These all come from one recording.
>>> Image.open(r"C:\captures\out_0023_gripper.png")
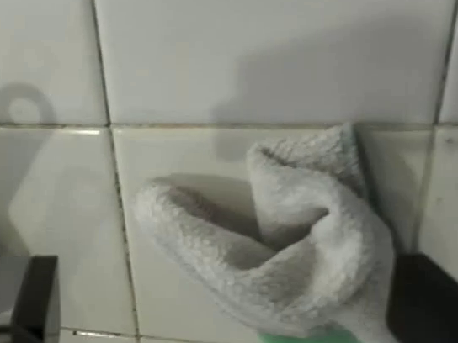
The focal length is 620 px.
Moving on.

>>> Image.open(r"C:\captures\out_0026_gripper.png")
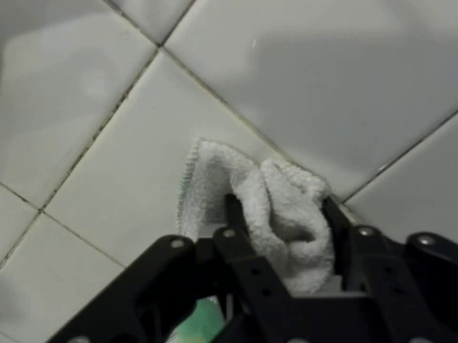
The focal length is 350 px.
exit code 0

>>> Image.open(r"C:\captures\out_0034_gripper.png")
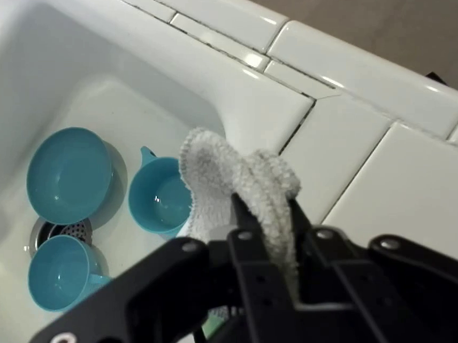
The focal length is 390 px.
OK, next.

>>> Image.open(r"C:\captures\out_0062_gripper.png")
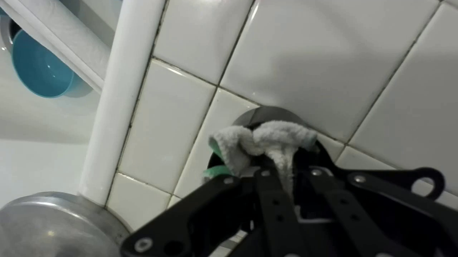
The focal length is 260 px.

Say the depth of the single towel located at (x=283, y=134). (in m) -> 0.153
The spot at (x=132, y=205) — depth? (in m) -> 0.255
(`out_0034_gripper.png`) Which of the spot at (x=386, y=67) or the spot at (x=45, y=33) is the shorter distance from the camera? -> spot at (x=386, y=67)
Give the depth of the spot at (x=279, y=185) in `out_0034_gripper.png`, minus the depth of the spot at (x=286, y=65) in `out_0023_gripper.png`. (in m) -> -0.053
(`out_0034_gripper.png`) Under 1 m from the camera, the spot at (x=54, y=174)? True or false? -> True
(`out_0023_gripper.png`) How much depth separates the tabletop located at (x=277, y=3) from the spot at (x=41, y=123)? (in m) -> 0.031
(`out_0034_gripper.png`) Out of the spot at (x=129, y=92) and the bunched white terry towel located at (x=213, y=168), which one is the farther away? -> spot at (x=129, y=92)
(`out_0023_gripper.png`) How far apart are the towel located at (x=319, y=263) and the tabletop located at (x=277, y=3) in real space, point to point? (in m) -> 0.087
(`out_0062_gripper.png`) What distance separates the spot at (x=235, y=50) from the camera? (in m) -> 0.196
